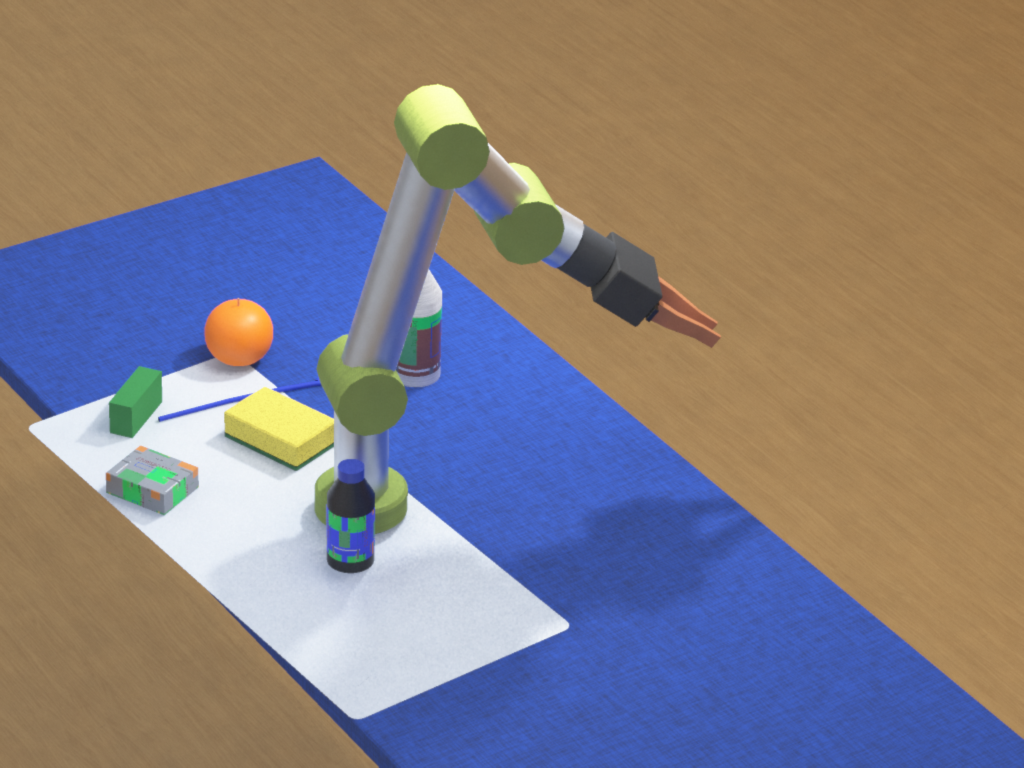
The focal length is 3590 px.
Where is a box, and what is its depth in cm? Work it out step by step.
Position in the image: (152, 480)
Opposite edges: (115, 466), (189, 494)
Span in pixels = √((189 - 115)² + (494 - 466)²) = 79 px
Physical span ≈ 9.2 cm
Depth = focal length × physical span / span in pixels = 3590 × 9.2 / 79 = 418.1 cm
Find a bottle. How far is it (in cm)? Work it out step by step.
Position in the image: (350, 519)
Opposite edges: (327, 516), (374, 516)
Span in pixels = 374 - 327 = 47 px
Physical span ≈ 5.2 cm
Depth = focal length × physical span / span in pixels = 3590 × 5.2 / 47 = 397.2 cm
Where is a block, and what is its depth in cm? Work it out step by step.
Position in the image: (135, 402)
Opposite edges: (110, 432), (160, 371)
Span in pixels = √((160 - 110)² + (432 - 371)²) = 79 px
Physical span ≈ 9.7 cm
Depth = focal length × physical span / span in pixels = 3590 × 9.7 / 79 = 440.8 cm
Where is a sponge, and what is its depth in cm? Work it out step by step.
Position in the image: (279, 428)
Opposite edges: (234, 406), (326, 450)
Span in pixels = √((326 - 234)² + (450 - 406)²) = 102 px
Physical span ≈ 12.4 cm
Depth = focal length × physical span / span in pixels = 3590 × 12.4 / 102 = 436.4 cm
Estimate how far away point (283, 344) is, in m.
4.433
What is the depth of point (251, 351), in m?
4.350
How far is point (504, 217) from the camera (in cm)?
399.8
